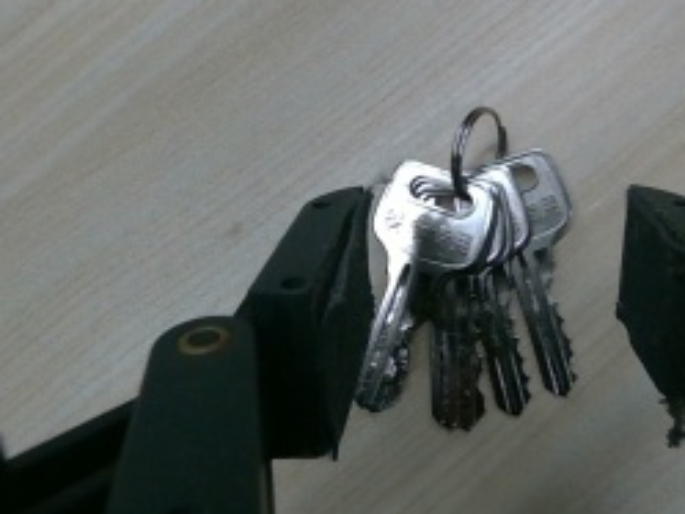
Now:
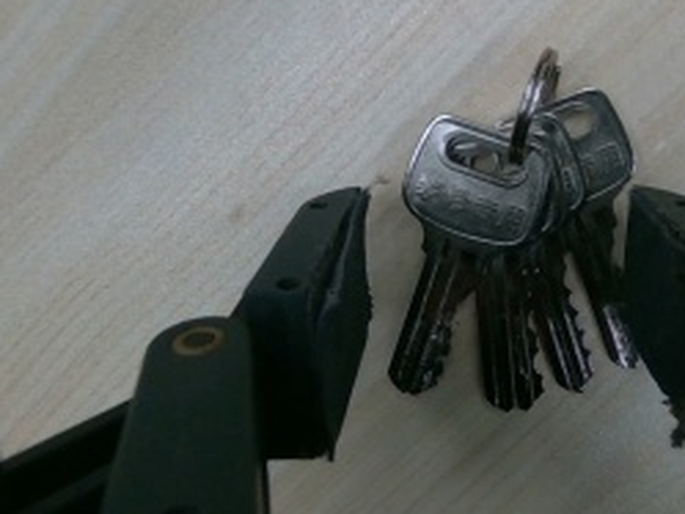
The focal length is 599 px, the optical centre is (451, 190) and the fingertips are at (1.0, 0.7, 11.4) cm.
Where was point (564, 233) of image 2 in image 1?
[508, 267]
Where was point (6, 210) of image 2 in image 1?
[39, 209]
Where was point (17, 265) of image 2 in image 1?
[36, 258]
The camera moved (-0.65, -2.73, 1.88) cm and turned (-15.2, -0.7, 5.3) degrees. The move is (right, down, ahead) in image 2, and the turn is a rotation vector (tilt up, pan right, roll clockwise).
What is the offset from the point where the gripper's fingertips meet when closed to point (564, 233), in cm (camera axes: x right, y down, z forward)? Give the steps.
Match in image 1: (508, 267)
Lens distortion: small
Corrected for the turn = (508, 267) rotated by (15.2, 0.7, -5.3) degrees = (515, 101)
Disparity in y = 101 - 233 = -132 px
Pixels from centre = 101 - 190 = -89 px
Depth = (focal length * move down - pixels from centre * move ahead) / disparity = (599 * (-2.73) - (-89) * 1.88) / (-132) = (-1635.27 - (-167.32)) / (-132) = -1467.95 / (-132) = 11.1 cm
Right of the camera = (x - centre x) * depth / focal length = (564 - 451) * 11.1 / 599 = 2.1 cm
Down from the camera = (y - centre y) * depth / focal length = (233 - 190) * 11.1 / 599 = 0.8 cm
Offset = (right, down, depth) - fingertips = (2.1, 0.8, 11.1) - (1.0, 0.7, 11.4) = (1.1, 0.1, -0.3) cm
Between the fingers? yes
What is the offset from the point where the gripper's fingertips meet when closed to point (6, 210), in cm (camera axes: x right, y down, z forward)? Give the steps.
Match in image 1: (39, 209)
Lens distortion: small
Corrected for the turn = (39, 209) rotated by (15.2, 0.7, -5.3) degrees = (38, 87)
Disparity in y = 87 - 210 = -123 px
Pixels from centre = 87 - 190 = -103 px
Depth = (focal length * move down - pixels from centre * move ahead) / disparity = (599 * (-2.73) - (-103) * 1.88) / (-123) = (-1635.27 - (-193.64)) / (-123) = -1441.63 / (-123) = 11.7 cm
Right of the camera = (x - centre x) * depth / focal length = (6 - 451) * 11.7 / 599 = -8.7 cm
Down from the camera = (y - centre y) * depth / focal length = (210 - 190) * 11.7 / 599 = 0.4 cm
Offset = (right, down, depth) - fingertips = (-8.7, 0.4, 11.7) - (1.0, 0.7, 11.4) = (-9.7, -0.3, 0.3) cm
Between the fingers? no
